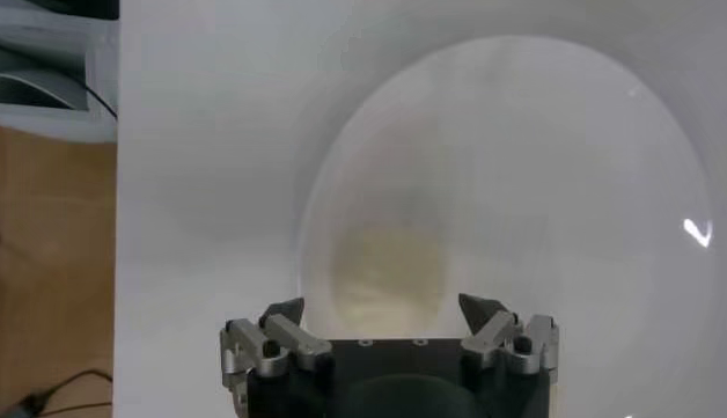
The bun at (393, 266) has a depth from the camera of 0.276 meters.
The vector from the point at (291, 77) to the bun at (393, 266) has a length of 0.151 meters.
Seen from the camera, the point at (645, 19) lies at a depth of 0.290 meters.
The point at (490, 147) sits 0.277 meters from the camera.
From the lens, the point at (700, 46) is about 0.296 meters away.
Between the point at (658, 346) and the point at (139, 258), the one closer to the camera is the point at (139, 258).
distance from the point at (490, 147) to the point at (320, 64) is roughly 0.135 meters
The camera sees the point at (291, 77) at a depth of 0.265 meters.
